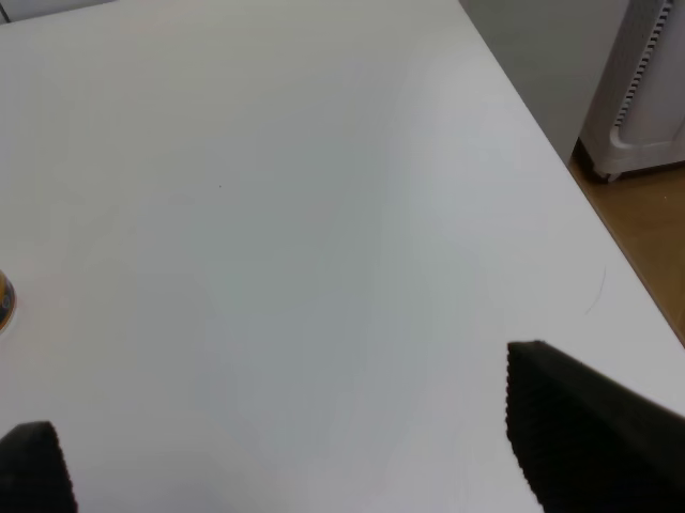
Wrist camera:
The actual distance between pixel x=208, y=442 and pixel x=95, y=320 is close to 11 centimetres.
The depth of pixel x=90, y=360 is 36 centimetres.
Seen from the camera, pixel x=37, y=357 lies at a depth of 37 centimetres.
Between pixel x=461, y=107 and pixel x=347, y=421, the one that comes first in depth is pixel x=347, y=421.
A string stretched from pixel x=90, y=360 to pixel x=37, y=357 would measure 3 centimetres.
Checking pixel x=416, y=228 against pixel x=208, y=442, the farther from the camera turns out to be pixel x=416, y=228.
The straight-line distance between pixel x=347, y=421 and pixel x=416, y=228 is 14 centimetres.
